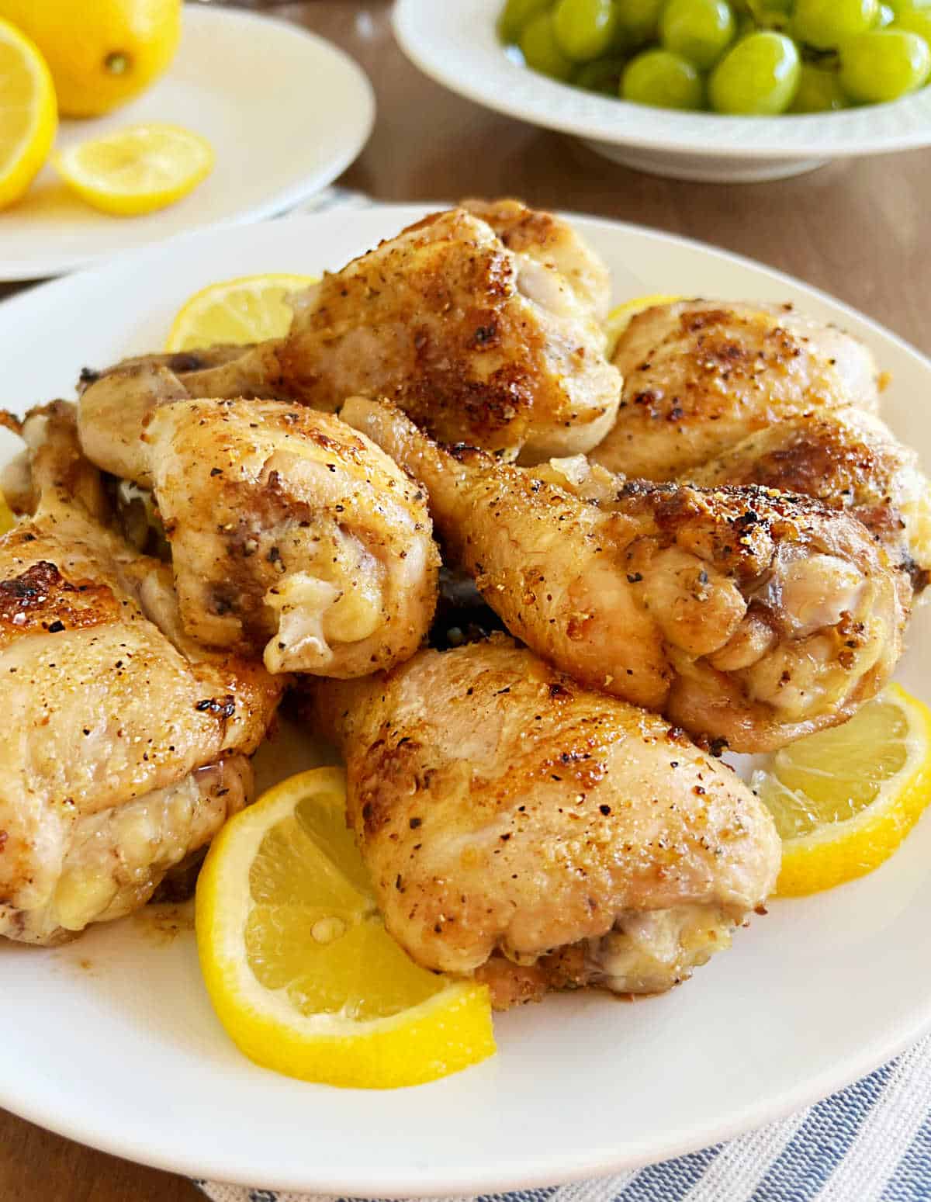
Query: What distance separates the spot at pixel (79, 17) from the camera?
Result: Depth: 56 cm.
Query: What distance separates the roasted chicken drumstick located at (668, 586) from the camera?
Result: Depth: 31 cm.
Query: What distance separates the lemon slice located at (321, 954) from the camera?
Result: Depth: 30 cm.
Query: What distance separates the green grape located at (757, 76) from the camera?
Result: Depth: 53 cm.
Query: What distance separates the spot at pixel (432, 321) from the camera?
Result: Depth: 36 cm.
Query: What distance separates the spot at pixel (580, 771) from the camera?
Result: Depth: 30 cm.
